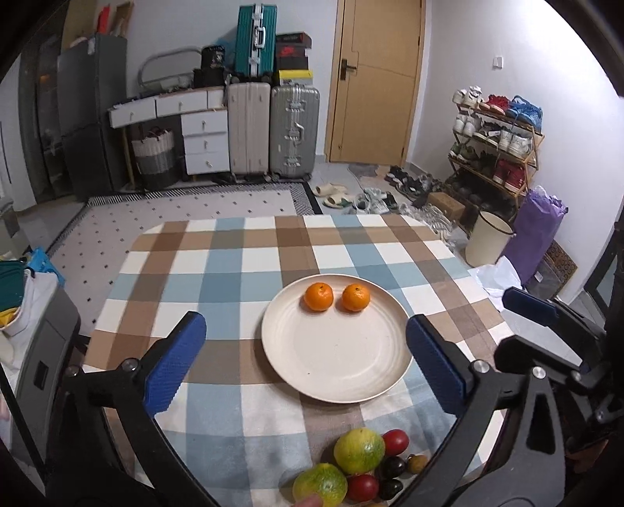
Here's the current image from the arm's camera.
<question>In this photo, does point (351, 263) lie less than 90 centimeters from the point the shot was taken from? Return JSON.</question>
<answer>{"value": true}</answer>
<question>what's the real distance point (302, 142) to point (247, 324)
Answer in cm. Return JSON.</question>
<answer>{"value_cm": 161}</answer>
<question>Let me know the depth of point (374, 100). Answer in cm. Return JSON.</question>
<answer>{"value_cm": 200}</answer>
